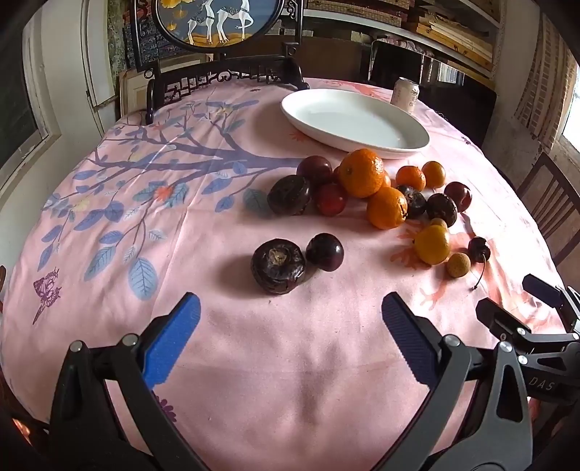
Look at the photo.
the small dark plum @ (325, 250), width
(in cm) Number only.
2.8
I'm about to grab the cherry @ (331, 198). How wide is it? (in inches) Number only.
1.2
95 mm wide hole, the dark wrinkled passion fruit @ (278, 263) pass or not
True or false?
true
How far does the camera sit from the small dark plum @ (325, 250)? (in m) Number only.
0.157
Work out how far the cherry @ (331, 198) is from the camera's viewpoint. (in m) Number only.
0.199
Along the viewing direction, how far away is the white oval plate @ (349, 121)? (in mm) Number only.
354
